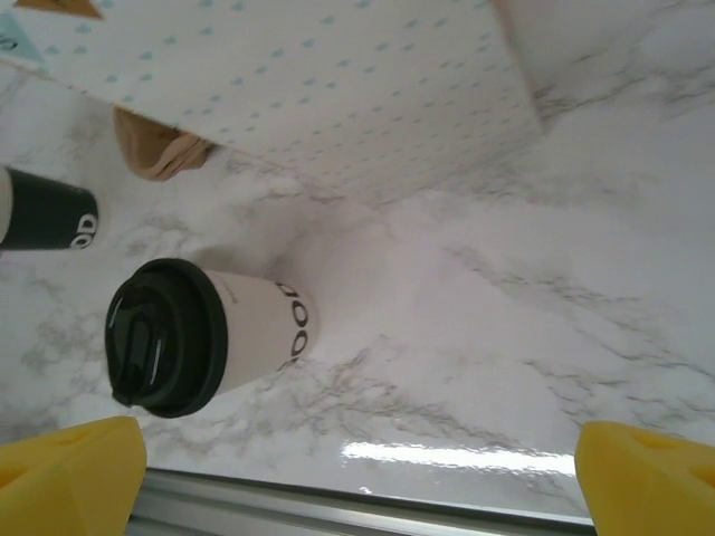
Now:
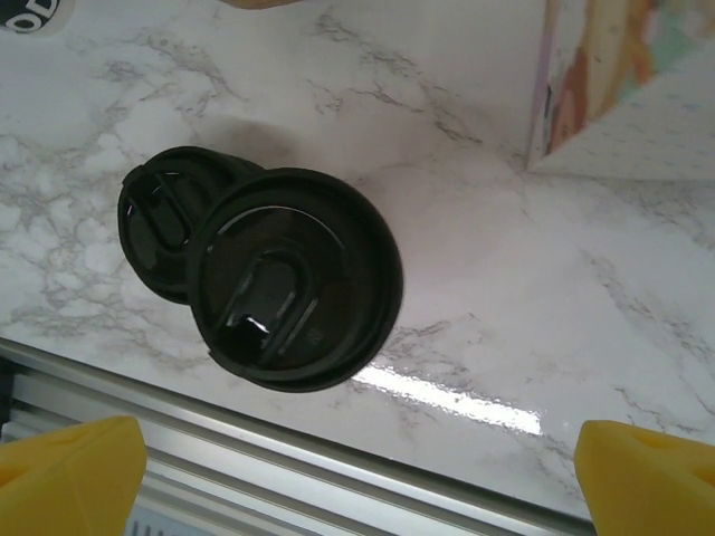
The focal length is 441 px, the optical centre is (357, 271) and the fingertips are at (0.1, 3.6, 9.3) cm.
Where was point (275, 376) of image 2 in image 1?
[151, 401]
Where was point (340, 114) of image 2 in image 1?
[253, 219]
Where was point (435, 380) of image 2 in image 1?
[375, 404]
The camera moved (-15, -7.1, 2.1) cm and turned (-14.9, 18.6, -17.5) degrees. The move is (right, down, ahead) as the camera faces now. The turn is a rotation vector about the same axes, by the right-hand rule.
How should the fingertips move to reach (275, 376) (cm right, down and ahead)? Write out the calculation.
Match in image 1: (151, 401)
Lens distortion: small
Corrected for the turn = (151, 401) rotated by (14.9, -18.6, 17.5) degrees = (-73, 193)
Parallax in x = -73 - 275 = -348 px
Pixels from centre = -73 - 357 = -430 px
Depth = (focal length × move right - pixels from centre × move ahead) / parallax = (441 × (-15) - (-430) × 2.1) / (-348) = (-6615 - (-903)) / (-348) = -5712 / (-348) = 16.4 cm
Right of the camera = (x - centre x) × depth / focal length = (275 - 357) × 16.4 / 441 = -3.0 cm
Down from the camera = (y - centre y) × depth / focal length = (376 - 271) × 16.4 / 441 = 3.9 cm
From the fingertips = (right, down, depth) - fingertips = (-3.0, 3.9, 16.4) - (0.1, 3.6, 9.3) = (-3.1, 0.3, 7.1) cm
Would closing now pinch that exact spot? no
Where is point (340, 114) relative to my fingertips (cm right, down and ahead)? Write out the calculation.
Match in image 1: (253, 219)
Lens distortion: small
Corrected for the turn = (253, 219) rotated by (14.9, -18.6, 17.5) degrees = (114, 18)
Parallax in x = 114 - 340 = -226 px
Pixels from centre = 114 - 357 = -243 px
Depth = (focal length × move right - pixels from centre × move ahead) / parallax = (441 × (-15) - (-243) × 2.1) / (-226) = (-6615 - (-510.3)) / (-226) = -6104.7 / (-226) = 27.0 cm
Right of the camera = (x - centre x) × depth / focal length = (340 - 357) × 27.0 / 441 = -1.0 cm
Down from the camera = (y - centre y) × depth / focal length = (114 - 271) × 27.0 / 441 = -9.6 cm
From the fingertips = (right, down, depth) - fingertips = (-1.0, -9.6, 27.0) - (0.1, 3.6, 9.3) = (-1.1, -13.2, 17.7) cm
Would closing now pinch that exact spot? no
